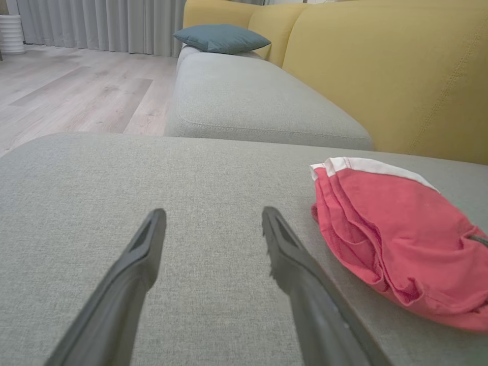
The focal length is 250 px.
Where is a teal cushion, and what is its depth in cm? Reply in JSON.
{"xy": [220, 38], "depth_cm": 149.2}
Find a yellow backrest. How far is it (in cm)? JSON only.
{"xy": [423, 64], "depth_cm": 57.2}
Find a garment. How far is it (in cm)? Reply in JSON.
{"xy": [396, 232], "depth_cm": 20.4}
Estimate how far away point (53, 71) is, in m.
2.13
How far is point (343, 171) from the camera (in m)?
0.23
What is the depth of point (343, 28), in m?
0.91
